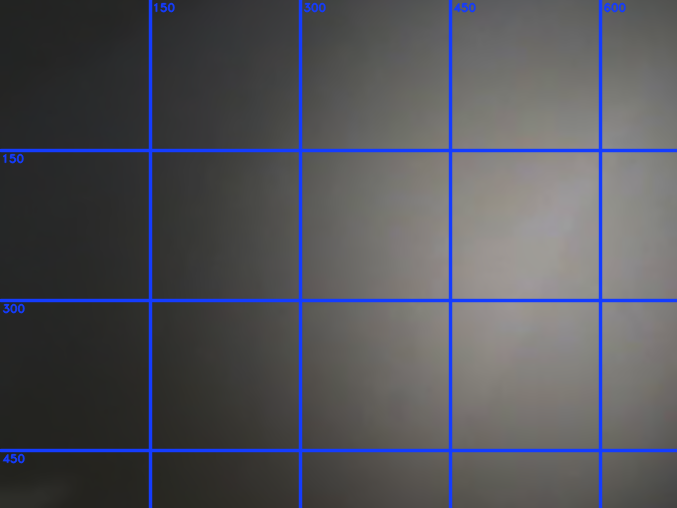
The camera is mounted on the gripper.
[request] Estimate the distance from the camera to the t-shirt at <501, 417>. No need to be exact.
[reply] Somewhere near 9 cm.
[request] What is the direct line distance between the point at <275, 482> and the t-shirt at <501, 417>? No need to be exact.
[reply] approx 2 cm
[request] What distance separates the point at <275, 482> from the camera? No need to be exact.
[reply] The camera is 9 cm from the point at <275, 482>.
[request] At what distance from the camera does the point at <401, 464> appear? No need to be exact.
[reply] Close to 9 cm.
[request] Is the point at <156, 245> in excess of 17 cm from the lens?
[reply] Nope.
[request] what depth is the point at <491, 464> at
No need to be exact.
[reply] Around 9 cm.
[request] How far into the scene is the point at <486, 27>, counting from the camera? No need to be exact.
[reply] The depth is 11 cm.
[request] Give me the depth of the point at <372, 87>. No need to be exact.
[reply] 10 cm.
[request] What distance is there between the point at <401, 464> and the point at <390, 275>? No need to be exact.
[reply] Looks like 2 cm.
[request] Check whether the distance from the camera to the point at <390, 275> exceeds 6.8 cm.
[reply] Yep.
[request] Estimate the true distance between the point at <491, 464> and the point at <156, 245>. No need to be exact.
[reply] The distance is about 4 cm.
